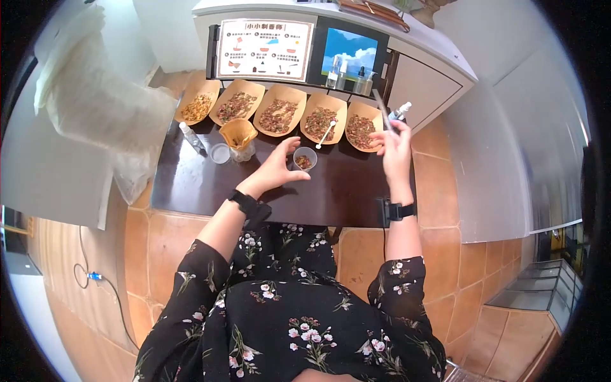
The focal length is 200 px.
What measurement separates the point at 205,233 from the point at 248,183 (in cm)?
13.3

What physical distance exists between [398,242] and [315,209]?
0.971ft

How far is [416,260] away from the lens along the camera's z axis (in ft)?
1.07

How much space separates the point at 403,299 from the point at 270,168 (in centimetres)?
37.3

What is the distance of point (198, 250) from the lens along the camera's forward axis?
1.025ft

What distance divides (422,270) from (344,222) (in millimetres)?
324

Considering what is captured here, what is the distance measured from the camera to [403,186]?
339 millimetres

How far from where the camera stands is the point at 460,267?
1.23 m

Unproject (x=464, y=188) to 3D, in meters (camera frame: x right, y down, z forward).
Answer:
(1.616, -0.019, 1.388)

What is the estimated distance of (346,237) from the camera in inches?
44.57

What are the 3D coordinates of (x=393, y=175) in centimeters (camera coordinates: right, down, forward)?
(18.2, -2.8, 34.1)

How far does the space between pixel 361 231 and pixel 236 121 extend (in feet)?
3.34

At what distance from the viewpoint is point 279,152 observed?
42.2 centimetres

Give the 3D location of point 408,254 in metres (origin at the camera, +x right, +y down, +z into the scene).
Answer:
(0.221, 0.128, 0.331)

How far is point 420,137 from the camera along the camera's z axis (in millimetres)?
1451

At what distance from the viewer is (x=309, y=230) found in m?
0.58

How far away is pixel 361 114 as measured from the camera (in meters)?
0.58
